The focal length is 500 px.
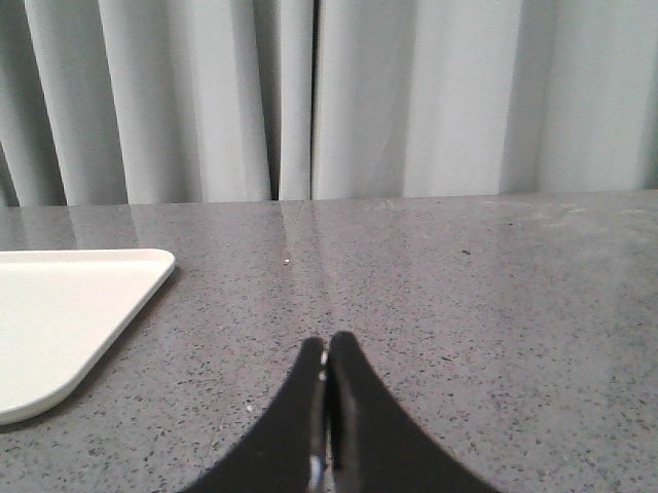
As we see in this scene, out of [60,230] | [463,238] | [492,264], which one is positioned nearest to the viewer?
[492,264]

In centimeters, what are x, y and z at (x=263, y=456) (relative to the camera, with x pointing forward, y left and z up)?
(6.9, 0.8, -3.0)

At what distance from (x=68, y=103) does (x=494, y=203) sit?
536mm

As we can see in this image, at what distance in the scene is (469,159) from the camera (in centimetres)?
63.3

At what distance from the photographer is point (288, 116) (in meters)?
0.611

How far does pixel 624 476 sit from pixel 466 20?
507 mm

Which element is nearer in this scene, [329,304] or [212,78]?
[329,304]

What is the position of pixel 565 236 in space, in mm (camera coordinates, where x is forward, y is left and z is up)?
(487, -229, -2)

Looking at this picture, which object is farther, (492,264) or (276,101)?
(276,101)

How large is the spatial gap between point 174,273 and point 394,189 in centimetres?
33.8

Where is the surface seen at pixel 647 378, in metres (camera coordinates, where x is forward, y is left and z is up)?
(0.278, -0.175, -0.078)

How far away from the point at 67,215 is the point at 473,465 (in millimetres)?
565

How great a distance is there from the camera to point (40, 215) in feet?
2.061

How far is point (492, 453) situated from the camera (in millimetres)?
232

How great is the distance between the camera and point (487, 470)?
0.223 metres

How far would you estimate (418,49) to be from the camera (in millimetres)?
617

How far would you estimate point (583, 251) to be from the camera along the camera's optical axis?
45.2cm

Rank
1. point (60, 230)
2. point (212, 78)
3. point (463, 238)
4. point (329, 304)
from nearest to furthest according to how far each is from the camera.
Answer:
point (329, 304) → point (463, 238) → point (60, 230) → point (212, 78)

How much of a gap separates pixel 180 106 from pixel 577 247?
1.588ft

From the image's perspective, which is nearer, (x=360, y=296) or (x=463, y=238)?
(x=360, y=296)

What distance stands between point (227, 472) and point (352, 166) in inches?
23.11

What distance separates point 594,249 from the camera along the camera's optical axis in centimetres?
45.4

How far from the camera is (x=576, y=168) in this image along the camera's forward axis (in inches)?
25.38
